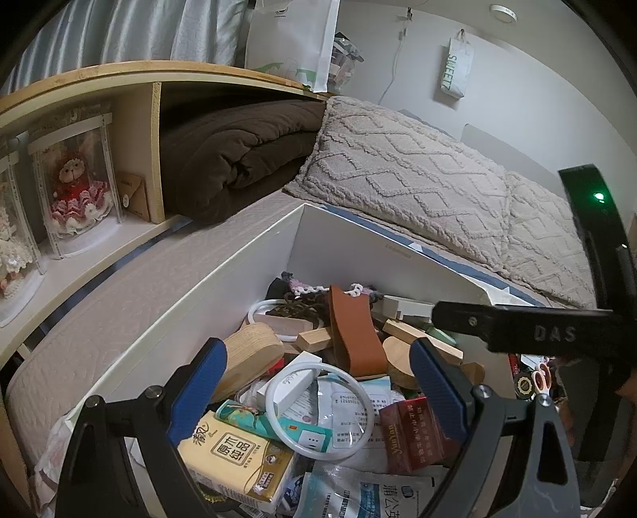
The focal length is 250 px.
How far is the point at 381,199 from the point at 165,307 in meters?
0.541

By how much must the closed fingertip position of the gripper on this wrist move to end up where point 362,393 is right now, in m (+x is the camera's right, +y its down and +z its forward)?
(0.037, 0.061, 0.047)

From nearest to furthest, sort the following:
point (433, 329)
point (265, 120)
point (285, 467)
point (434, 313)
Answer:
point (285, 467) → point (434, 313) → point (433, 329) → point (265, 120)

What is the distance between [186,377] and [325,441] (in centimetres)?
10.5

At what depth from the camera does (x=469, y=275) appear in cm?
45.0

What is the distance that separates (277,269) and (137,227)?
0.280 metres

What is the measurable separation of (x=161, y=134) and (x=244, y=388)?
47.8 centimetres

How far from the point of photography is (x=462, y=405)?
0.063 metres

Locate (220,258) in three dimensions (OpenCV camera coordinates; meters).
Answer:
(-0.151, -0.024, 0.367)

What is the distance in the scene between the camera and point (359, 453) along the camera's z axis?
133mm

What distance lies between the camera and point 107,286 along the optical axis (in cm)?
26.6

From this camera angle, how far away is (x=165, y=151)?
1.080ft

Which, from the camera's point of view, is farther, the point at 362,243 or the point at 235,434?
the point at 362,243

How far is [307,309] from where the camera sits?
10.74 inches

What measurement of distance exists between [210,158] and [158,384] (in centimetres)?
33.9

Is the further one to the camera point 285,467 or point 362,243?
point 362,243

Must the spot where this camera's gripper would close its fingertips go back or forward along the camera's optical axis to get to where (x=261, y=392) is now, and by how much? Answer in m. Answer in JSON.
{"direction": "forward", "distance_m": 0.023}

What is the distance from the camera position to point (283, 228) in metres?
0.254

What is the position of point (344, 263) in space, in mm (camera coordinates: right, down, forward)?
(35, -12, 307)

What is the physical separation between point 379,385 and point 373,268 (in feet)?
0.481

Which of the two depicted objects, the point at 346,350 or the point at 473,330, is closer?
the point at 473,330

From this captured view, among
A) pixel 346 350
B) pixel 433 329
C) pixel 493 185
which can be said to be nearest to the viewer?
pixel 346 350

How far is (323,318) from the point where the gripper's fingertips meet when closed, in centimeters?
13.2

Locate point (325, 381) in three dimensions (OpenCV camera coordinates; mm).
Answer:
(8, 89, 190)

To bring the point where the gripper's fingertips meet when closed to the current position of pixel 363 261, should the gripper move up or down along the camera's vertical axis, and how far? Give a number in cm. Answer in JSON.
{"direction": "up", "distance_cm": 5.0}

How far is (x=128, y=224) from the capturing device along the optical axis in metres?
0.342

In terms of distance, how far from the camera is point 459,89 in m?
0.680
